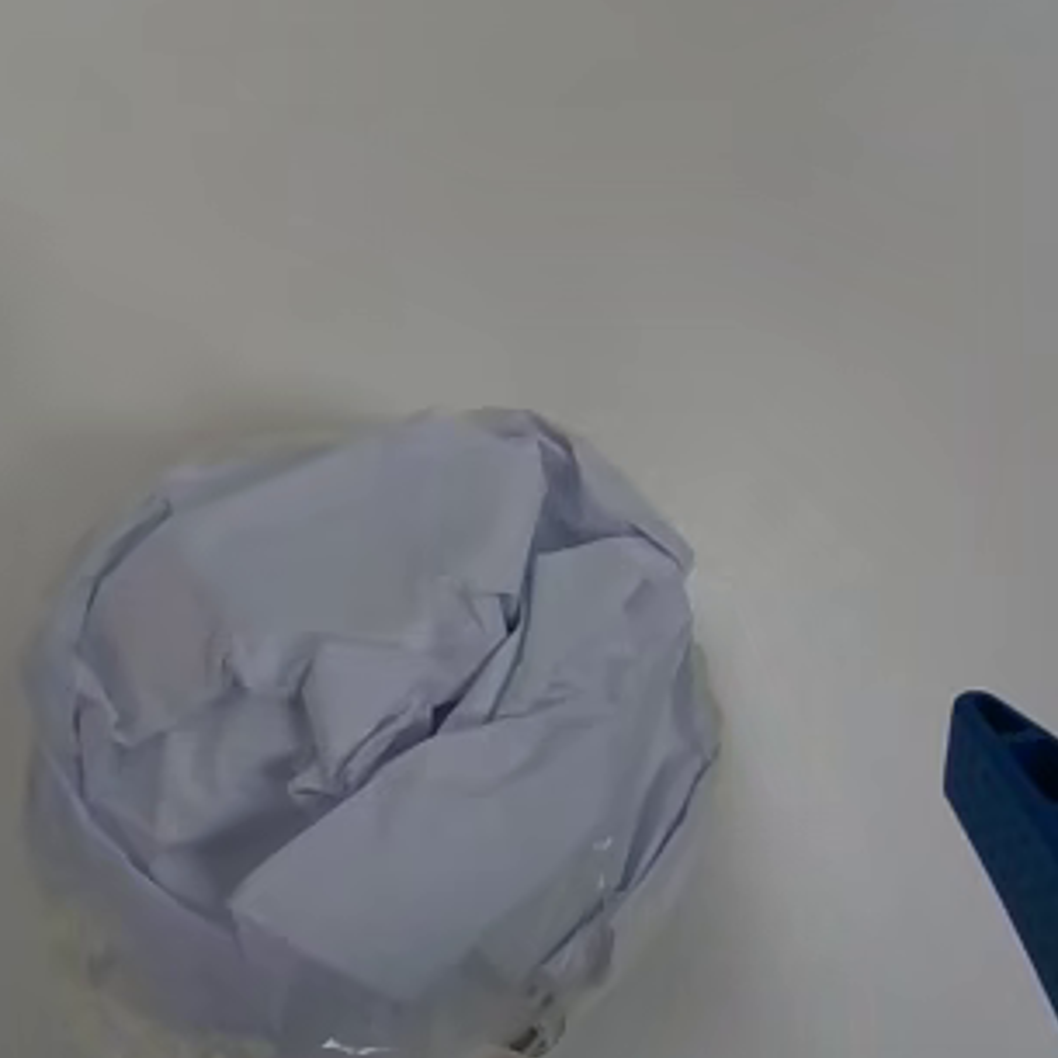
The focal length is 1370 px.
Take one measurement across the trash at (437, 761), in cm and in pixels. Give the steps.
True size ≈ 6.6 cm
Opposite edges: (32, 846), (711, 704)
Size in pixels = √((711 − 32)² + (846 − 704)²) = 694 px
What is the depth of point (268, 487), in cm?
12.7
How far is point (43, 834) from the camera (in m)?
0.125
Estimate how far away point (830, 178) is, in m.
0.198
